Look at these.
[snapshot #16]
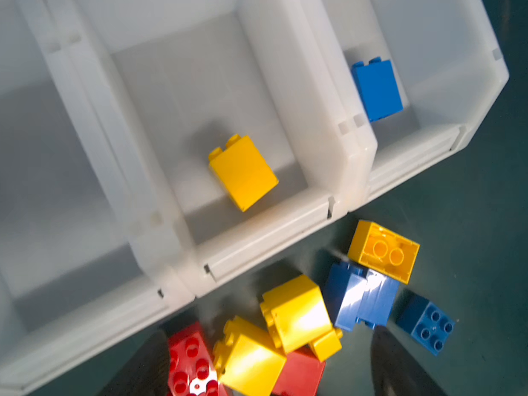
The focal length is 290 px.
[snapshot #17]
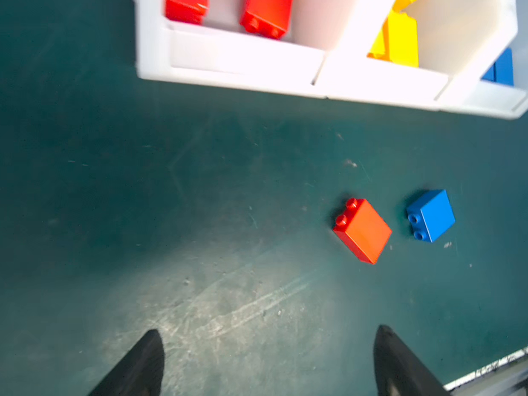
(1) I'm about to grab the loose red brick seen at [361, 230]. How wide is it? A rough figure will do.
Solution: Approx. 0.04 m
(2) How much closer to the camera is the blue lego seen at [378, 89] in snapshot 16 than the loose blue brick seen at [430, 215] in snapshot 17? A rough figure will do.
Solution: 0.04 m
